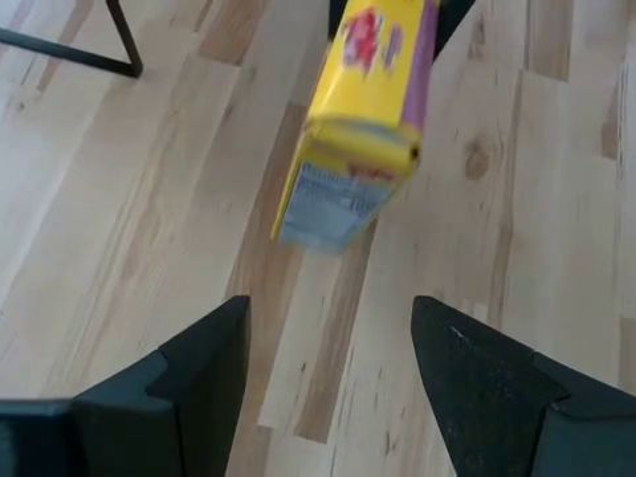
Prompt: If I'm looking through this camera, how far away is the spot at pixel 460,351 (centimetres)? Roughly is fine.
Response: 8 centimetres

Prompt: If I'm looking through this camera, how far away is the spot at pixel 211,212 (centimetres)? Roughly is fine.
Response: 30 centimetres

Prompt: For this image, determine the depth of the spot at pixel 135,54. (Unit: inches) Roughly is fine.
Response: 12 inches

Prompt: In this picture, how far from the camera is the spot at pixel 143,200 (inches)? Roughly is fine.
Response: 12 inches

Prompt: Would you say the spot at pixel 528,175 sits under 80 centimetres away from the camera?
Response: yes

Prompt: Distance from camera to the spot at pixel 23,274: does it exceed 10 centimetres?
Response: yes

